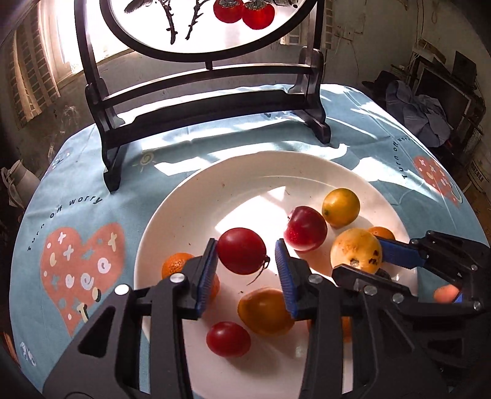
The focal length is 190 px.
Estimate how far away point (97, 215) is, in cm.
18.7
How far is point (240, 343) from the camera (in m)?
0.098
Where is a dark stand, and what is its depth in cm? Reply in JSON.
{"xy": [212, 101], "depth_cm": 26.3}
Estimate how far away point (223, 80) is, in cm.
77.9
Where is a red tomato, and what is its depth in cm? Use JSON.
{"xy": [241, 251], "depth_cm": 10.3}
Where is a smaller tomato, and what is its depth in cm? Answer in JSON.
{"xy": [228, 338], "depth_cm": 9.8}
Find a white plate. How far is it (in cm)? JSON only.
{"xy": [196, 196], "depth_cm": 19.0}
